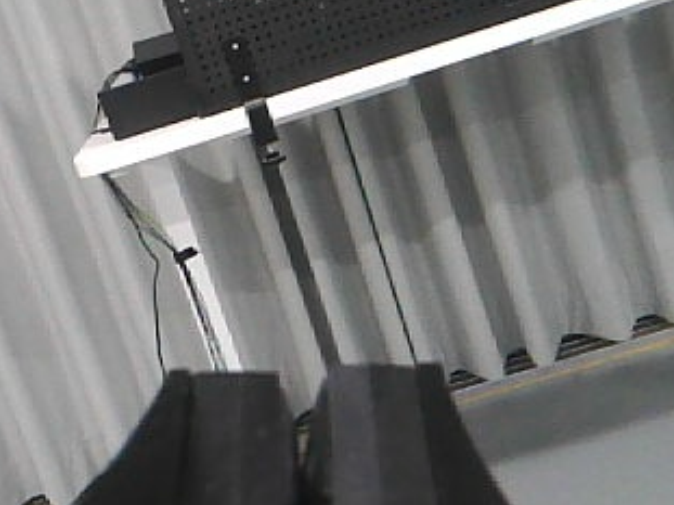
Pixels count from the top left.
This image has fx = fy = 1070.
Is pixel (343,436) further away from the camera than pixel (514,198)? no
How far does the camera sit from pixel (391,295)? In feet, please. No need to be exact. Relative to the camera, pixel (391,295) sits at a depth of 7 feet.
Report the depth value at pixel (640,211). In feet, please. No need to be exact. Measured from the camera, pixel (640,211) is 7 feet away.
What is the true 3D distance from pixel (514,198) to pixel (391,295)? In feet, please. No need to be exact. Taking depth into account, pixel (514,198) and pixel (391,295) are 1 foot apart.
Can you tell how far pixel (438,141) is from the camera? In feet, please. No need to be exact. Pixel (438,141) has a depth from the camera of 7 feet.
